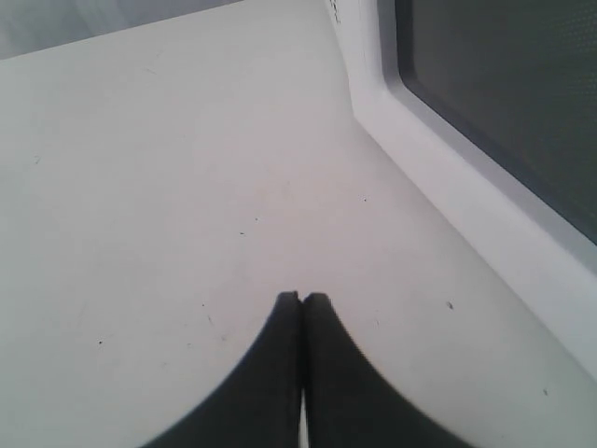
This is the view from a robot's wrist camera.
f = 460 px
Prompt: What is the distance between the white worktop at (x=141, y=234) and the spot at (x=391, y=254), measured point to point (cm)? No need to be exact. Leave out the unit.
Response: 19

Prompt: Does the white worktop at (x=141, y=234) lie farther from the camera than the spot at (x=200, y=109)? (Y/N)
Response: N

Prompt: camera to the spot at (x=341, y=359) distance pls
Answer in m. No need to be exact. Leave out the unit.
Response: 0.08

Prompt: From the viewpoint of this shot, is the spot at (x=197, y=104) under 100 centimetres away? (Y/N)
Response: Y

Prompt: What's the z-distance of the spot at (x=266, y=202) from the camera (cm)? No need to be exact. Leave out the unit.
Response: 35

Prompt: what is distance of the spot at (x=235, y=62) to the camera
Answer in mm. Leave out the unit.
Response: 534

